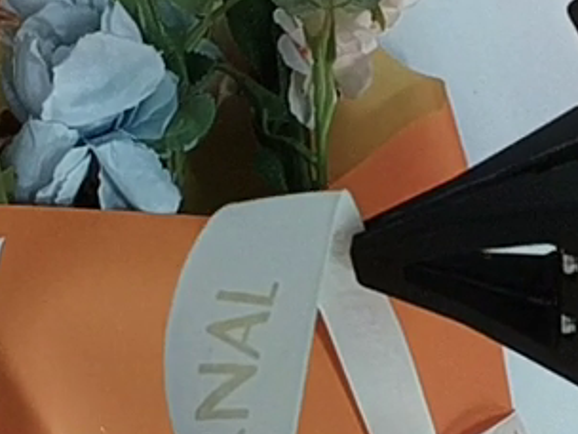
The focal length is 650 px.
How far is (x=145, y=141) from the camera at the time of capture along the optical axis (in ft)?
0.644

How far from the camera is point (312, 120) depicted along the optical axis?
25.2cm

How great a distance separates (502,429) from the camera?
0.256 m

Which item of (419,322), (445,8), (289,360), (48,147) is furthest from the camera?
(445,8)

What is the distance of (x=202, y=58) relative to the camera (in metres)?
0.198

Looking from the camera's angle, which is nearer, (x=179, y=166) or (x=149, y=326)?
(x=149, y=326)

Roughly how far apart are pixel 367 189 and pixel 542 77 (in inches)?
9.08

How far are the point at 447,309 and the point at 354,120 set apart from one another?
13.1cm

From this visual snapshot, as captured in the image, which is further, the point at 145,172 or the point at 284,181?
the point at 284,181

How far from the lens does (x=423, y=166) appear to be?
0.888ft

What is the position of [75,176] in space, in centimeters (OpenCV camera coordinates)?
(-6.0, -1.2, 17.7)

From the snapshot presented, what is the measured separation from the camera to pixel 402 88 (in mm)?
319

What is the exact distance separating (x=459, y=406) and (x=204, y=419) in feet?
0.616

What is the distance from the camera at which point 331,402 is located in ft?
0.701

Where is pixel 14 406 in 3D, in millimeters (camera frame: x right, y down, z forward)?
(-72, 48, 154)

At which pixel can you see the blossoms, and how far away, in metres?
(115,75), 0.169 metres

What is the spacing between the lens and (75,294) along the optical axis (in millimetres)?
170

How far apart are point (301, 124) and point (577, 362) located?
0.458ft
